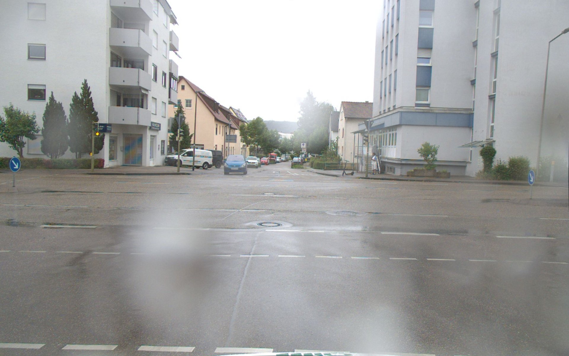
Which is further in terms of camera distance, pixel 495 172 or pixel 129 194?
pixel 495 172

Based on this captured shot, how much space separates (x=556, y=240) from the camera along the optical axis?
11.6 m

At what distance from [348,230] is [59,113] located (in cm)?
2578

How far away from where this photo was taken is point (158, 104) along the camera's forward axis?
43404 mm

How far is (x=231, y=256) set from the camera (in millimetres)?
8969

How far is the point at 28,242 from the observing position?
10.2 m

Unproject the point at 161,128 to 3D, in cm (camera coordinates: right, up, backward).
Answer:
(-1200, 413, -4496)

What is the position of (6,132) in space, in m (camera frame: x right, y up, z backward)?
(-19.02, 2.73, -32.17)

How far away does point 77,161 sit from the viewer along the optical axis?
106 feet

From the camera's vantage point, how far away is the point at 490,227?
13.5 metres

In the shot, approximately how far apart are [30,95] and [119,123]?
21.2 feet

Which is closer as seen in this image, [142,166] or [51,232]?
[51,232]

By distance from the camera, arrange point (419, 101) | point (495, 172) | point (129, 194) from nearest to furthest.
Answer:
point (129, 194) → point (495, 172) → point (419, 101)

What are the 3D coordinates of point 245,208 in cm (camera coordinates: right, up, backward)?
(-150, -109, -1640)

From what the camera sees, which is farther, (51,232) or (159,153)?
(159,153)

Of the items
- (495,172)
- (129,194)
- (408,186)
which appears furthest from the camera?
(495,172)

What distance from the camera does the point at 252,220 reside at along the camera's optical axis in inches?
549

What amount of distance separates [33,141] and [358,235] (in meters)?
28.1

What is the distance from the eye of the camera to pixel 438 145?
122ft

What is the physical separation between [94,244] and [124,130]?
31265 mm

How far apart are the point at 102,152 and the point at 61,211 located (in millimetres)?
21196

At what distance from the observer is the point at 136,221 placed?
13430 millimetres

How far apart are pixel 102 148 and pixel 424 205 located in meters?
24.2
